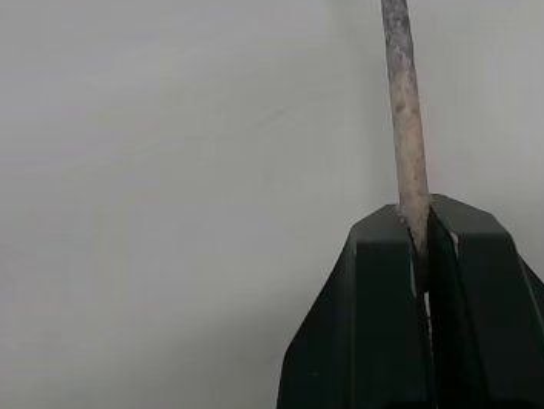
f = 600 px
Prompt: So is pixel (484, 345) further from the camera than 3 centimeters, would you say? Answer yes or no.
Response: yes

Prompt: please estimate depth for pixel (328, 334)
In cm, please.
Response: The distance from the camera to pixel (328, 334) is 7.0 centimeters.

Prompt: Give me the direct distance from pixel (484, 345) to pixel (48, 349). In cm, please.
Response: distance from pixel (484, 345) to pixel (48, 349) is roughly 8.2 centimeters

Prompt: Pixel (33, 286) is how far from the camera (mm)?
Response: From the viewpoint of this photo, pixel (33, 286) is 118 millimeters away.

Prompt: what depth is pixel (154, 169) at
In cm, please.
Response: Along the camera's viewing axis, pixel (154, 169) is 12.5 centimeters out.

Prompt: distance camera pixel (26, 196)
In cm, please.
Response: Seen from the camera, pixel (26, 196) lies at a depth of 12.4 centimeters.

